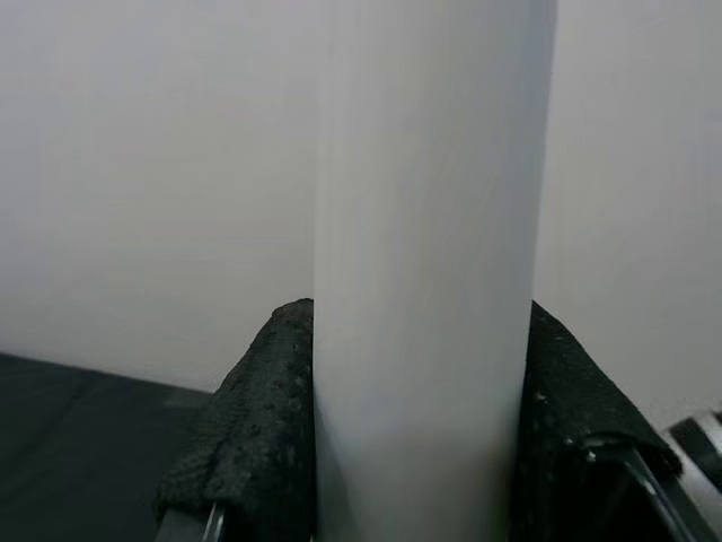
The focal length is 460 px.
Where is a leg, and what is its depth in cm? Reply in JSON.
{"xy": [423, 283], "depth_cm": 5.8}
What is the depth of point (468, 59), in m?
0.06
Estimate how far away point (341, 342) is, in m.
0.06
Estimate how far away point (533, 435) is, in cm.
6.2
